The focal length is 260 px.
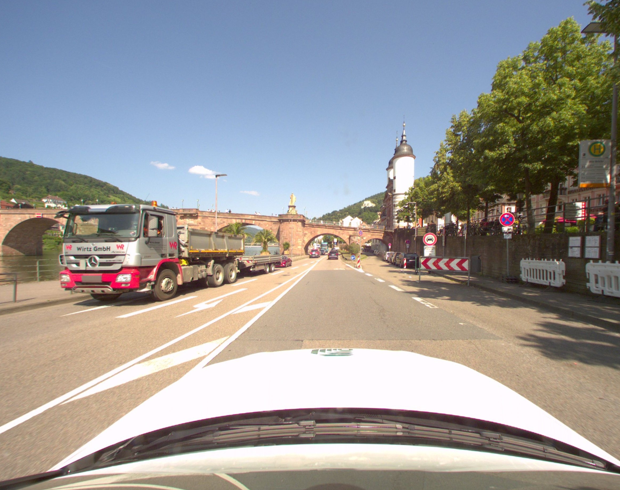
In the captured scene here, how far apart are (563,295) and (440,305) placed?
3.91m

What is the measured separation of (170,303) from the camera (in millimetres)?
8314

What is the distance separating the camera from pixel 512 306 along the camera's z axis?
659 cm

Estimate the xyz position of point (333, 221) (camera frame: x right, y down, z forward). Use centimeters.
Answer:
(600, -570, 6483)

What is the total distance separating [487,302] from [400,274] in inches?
359

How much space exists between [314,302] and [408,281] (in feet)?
22.3

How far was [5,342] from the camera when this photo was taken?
5104 millimetres

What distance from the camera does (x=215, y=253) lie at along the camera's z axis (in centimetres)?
1204

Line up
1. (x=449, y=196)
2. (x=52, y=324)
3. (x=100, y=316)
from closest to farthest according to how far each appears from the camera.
1. (x=52, y=324)
2. (x=100, y=316)
3. (x=449, y=196)

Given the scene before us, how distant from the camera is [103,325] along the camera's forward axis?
6092 mm

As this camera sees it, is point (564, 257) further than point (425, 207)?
No

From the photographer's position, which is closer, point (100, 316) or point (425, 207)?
point (100, 316)

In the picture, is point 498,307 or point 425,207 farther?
point 425,207

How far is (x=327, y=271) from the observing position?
19.8 meters

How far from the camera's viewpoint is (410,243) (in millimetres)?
36065

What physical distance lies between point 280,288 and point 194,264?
13.3ft

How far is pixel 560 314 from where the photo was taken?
5.66 m

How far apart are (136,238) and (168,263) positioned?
72.3 inches

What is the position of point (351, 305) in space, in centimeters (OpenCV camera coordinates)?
(118, 167, 715)

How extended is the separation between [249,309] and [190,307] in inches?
75.5

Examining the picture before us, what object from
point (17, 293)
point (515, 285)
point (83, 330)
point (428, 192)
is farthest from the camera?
point (428, 192)

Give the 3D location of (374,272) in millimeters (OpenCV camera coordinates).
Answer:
(4549, 1931, 17757)

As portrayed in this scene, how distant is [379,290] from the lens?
967 centimetres
